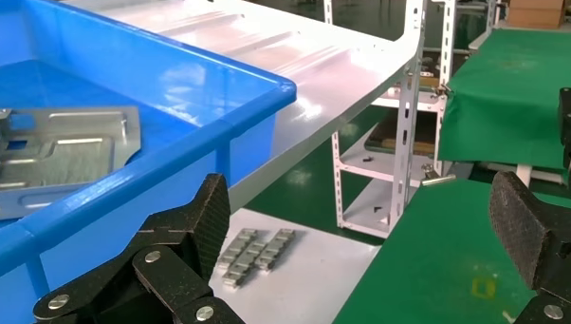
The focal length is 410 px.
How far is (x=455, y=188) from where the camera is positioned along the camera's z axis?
2.647ft

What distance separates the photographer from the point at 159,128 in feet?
1.241

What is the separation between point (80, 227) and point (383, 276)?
49.6 cm

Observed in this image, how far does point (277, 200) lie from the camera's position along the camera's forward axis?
2.468m

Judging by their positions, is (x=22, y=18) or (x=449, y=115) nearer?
(x=22, y=18)

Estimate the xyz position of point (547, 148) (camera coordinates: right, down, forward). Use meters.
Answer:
(0.860, -0.044, 1.265)

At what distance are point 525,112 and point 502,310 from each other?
952mm

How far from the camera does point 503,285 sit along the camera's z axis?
0.565m

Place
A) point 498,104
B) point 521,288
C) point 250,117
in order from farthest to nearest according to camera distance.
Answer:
point 498,104
point 521,288
point 250,117

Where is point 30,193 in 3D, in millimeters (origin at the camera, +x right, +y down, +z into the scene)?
(-153, 19, 266)

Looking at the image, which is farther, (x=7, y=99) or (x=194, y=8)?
(x=194, y=8)

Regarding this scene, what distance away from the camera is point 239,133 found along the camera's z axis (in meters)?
0.275

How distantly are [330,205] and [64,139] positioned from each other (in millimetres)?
2092

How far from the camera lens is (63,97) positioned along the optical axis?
1.366ft

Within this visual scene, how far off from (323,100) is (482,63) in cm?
146.1

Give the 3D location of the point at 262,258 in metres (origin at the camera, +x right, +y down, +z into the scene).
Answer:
(-0.044, 0.196, 0.848)

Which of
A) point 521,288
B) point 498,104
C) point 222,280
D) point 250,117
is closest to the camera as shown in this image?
point 250,117

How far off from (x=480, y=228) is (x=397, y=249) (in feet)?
0.519

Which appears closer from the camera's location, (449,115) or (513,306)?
(513,306)

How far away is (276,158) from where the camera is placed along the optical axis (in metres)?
0.337

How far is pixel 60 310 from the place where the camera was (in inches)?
3.78

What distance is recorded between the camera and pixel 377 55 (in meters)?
0.581

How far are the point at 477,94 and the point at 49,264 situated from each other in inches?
54.97
